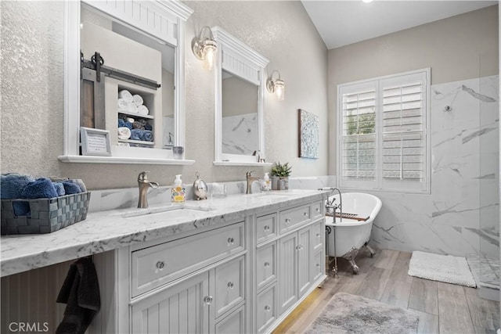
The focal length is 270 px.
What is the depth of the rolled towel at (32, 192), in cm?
84.9
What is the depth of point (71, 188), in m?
1.016
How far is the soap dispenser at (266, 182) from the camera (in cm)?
257.8
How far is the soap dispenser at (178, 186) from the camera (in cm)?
171.8
